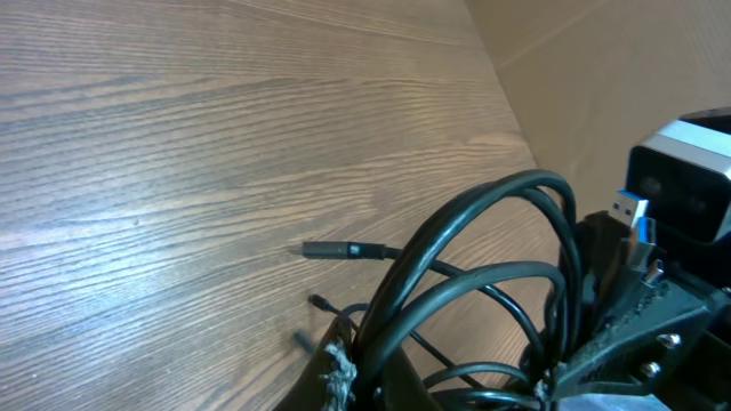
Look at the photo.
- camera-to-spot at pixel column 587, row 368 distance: 6.5 in.
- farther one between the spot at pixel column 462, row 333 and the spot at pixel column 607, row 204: The spot at pixel column 607, row 204.
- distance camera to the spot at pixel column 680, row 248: 6.9 in.
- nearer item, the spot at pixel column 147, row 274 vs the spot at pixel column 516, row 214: The spot at pixel column 147, row 274.
